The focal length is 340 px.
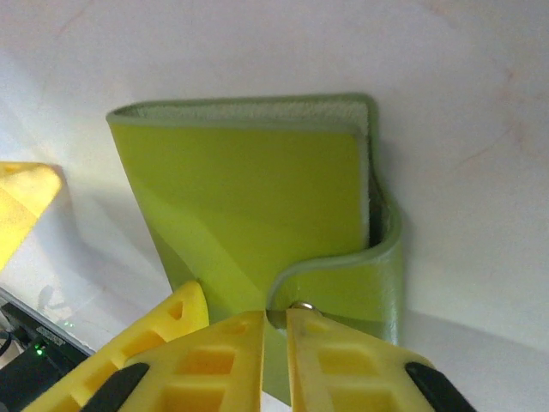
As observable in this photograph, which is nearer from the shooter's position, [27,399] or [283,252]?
[283,252]

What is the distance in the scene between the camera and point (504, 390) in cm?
9.0

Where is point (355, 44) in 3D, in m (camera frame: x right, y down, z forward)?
(0.017, -0.032, 0.067)

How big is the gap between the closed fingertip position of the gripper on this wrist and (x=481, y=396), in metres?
0.06

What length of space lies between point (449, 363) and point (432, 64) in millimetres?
81

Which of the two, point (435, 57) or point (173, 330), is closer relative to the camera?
point (435, 57)

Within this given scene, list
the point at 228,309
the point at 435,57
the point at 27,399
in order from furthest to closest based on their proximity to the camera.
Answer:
the point at 27,399
the point at 228,309
the point at 435,57

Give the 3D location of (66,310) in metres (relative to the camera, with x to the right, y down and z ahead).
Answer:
(-0.172, 0.087, 0.278)

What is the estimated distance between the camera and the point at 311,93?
77 mm

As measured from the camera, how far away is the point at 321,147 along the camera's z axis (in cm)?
6.6

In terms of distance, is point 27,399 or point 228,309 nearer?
point 228,309

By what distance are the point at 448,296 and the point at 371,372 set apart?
31 millimetres

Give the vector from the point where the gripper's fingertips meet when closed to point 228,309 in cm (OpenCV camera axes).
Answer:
(-1.6, 0.2, 2.1)

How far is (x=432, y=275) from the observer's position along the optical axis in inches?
3.30

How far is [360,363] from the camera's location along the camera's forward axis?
0.07m

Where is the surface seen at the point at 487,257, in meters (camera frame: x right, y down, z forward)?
(0.048, 0.011, 0.074)

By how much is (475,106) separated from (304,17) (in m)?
0.04

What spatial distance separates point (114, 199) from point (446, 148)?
0.13 meters

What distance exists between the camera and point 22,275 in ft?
0.98

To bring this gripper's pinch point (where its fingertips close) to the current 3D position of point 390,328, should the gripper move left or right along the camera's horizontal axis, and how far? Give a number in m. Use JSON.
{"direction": "right", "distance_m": 0.029}

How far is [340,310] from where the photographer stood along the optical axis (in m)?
0.09

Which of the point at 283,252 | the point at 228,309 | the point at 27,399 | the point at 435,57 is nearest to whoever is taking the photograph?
the point at 435,57

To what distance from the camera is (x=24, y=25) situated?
11.8cm

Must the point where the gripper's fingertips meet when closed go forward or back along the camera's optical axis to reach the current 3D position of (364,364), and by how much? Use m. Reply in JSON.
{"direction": "back", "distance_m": 0.022}

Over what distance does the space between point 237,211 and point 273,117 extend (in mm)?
25

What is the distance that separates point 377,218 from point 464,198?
0.02 meters

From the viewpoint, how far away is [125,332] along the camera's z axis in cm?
9.6
